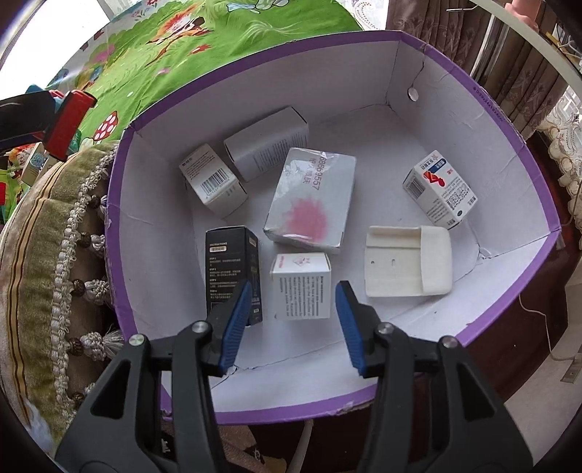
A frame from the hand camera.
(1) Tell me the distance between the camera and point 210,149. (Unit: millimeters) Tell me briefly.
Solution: Roughly 214mm from the viewpoint.
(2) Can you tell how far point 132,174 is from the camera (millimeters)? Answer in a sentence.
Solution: Point 132,174 sits about 157mm away.
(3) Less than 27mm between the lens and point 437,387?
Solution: no
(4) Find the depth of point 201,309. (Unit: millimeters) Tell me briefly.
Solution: 189mm, roughly.
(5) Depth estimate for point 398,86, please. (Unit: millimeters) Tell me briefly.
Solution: Roughly 213mm from the viewpoint.
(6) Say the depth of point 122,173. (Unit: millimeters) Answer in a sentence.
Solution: It's 145mm away.
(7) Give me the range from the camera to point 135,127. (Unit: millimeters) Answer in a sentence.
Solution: That's 156mm.
